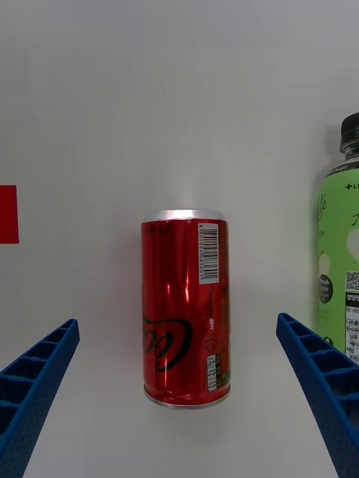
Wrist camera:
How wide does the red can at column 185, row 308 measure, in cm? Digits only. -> 5.0
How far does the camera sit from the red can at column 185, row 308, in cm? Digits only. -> 15.3
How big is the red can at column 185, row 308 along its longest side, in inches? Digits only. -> 4.1
